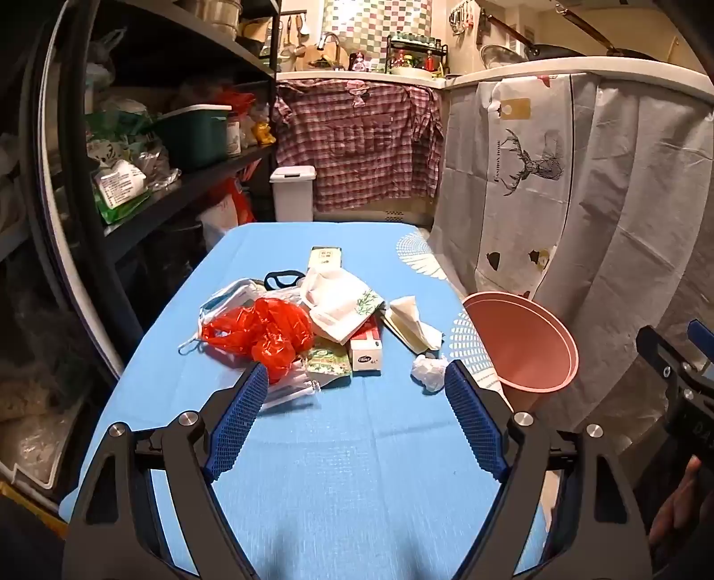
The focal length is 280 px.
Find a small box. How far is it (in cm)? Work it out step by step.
Location: (365, 343)
Endpoints: (349, 343), (381, 342)
Apparent span = √((381 − 349)² + (343 − 342)²) = 32 px
Real span ≈ 3.6 cm
Distance from the camera = focal length × real span / apparent span = 280 × 3.6 / 32 = 31.5 cm
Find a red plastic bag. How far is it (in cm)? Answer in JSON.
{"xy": [268, 331], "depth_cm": 24.9}
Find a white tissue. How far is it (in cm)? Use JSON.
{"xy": [427, 371], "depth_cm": 27.3}
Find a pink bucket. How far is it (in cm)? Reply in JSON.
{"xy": [529, 345], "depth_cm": 49.5}
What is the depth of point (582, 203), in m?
0.37
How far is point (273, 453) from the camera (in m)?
0.21
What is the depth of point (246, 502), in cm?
16.5
